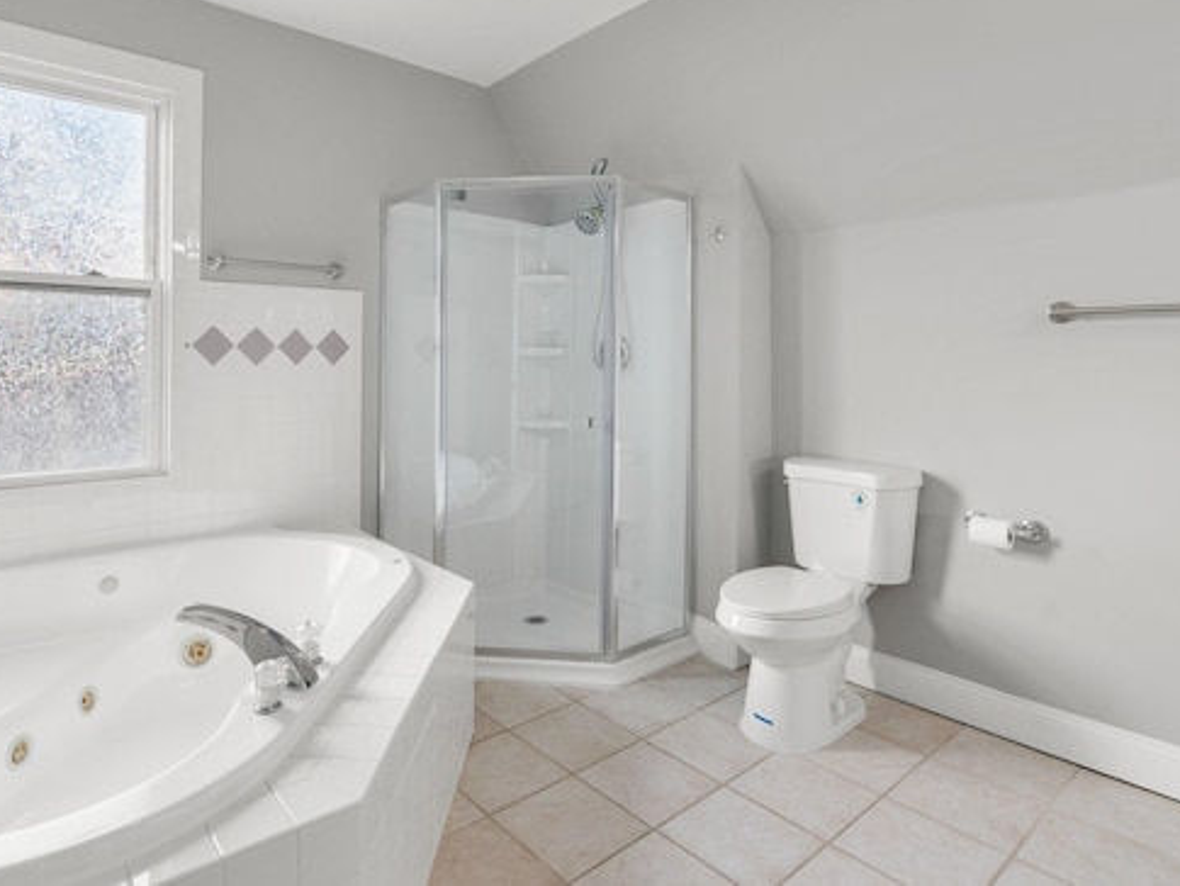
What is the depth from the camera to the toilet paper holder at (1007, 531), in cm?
225.0
